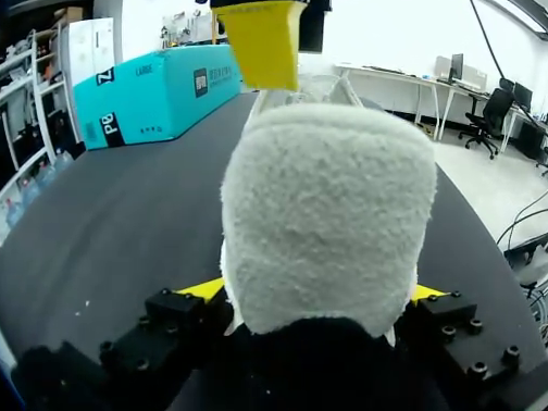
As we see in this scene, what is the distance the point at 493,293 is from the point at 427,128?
3.231 m

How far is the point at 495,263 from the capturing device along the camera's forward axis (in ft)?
0.396

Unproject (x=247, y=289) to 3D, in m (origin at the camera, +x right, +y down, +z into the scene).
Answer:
(-0.008, 0.025, 0.065)

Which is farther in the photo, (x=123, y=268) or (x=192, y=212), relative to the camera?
(x=192, y=212)

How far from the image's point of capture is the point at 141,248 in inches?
6.62

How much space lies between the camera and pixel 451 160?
1.794m

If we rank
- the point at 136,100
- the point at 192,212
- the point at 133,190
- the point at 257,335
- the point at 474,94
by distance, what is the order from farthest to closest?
the point at 474,94 > the point at 136,100 > the point at 133,190 > the point at 192,212 > the point at 257,335

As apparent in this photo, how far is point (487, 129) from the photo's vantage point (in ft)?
5.704

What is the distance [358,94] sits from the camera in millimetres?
2732

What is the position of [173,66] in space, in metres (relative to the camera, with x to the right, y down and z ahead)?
(-0.175, -0.222, 0.301)

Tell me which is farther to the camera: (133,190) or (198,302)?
(133,190)

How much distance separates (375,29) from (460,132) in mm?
1868

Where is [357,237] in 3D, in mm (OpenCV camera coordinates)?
(20, 8, 53)

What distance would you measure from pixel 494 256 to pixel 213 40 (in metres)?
2.893

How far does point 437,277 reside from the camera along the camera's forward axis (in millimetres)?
126

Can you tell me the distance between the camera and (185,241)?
173 mm

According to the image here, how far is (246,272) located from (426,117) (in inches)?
143.42

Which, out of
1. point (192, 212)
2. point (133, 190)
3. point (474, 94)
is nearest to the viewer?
point (192, 212)

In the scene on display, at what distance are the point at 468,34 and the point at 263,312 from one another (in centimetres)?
395.6

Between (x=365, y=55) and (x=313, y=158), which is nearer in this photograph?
(x=313, y=158)

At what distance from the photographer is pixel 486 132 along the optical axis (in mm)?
1771

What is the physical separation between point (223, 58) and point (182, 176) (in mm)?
398

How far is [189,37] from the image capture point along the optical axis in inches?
96.00
